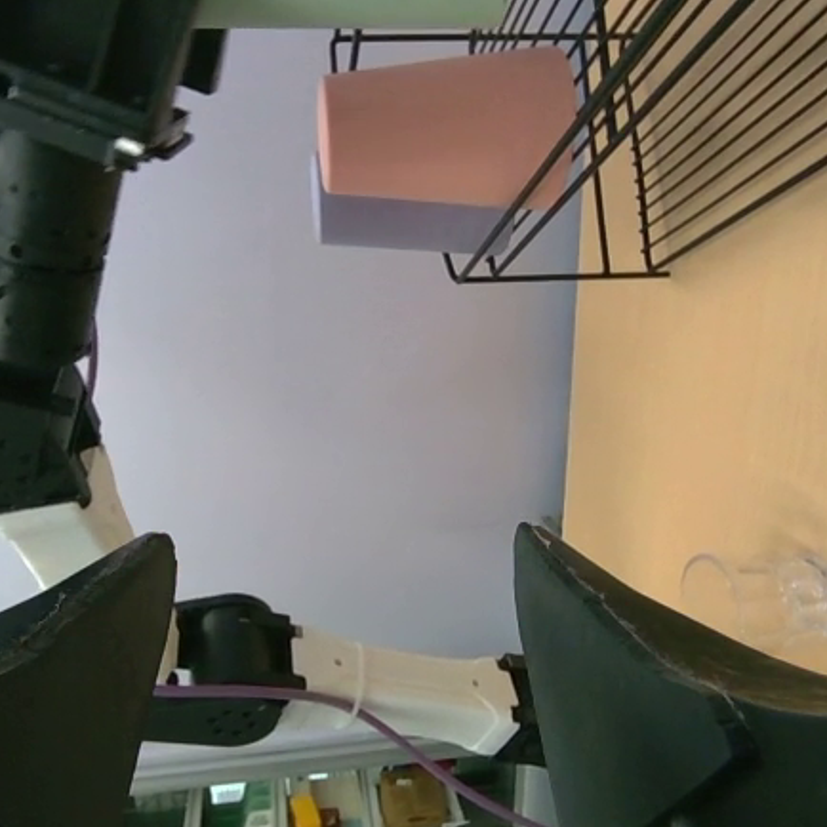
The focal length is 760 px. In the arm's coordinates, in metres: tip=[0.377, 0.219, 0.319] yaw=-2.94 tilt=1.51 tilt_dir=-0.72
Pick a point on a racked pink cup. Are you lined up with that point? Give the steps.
Racked pink cup: pixel (443, 124)
Where the gripper would land if lowered vertically: right of the image
Offset right in the image ≈ -0.225 m
Offset up in the image ≈ 0.194 m
Image right, in the arm's axes = (cos(yaw), sin(yaw)) = (cos(-2.94), sin(-2.94)) = (-0.980, -0.200)
Image up, in the arm's axes = (-sin(yaw), cos(yaw)) = (0.200, -0.980)
Move = offset right × image right + offset up × image up = -0.225 × (-0.980, -0.200) + 0.194 × (0.200, -0.980) = (0.259, -0.145) m
Target = tip + move = (0.377, 0.219) + (0.259, -0.145) = (0.636, 0.074) m
Distance to move = √(0.259² + (-0.145)²) = 0.297 m
Lined up (within 0.02 m)? 0.297 ≥ 0.02, so no
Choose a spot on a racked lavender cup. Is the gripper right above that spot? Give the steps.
Racked lavender cup: pixel (395, 223)
Where the gripper would land if lowered vertically: right of the image
Offset right in the image ≈ -0.335 m
Offset up in the image ≈ 0.180 m
Image right, in the arm's axes = (cos(yaw), sin(yaw)) = (cos(-2.94), sin(-2.94)) = (-0.980, -0.200)
Image up, in the arm's axes = (-sin(yaw), cos(yaw)) = (0.200, -0.980)
Move = offset right × image right + offset up × image up = -0.335 × (-0.980, -0.200) + 0.180 × (0.200, -0.980) = (0.364, -0.109) m
Target = tip + move = (0.377, 0.219) + (0.364, -0.109) = (0.741, 0.110) m
Distance to move = √(0.364² + (-0.109)²) = 0.380 m
Lined up (within 0.02 m)? 0.380 ≥ 0.02, so no
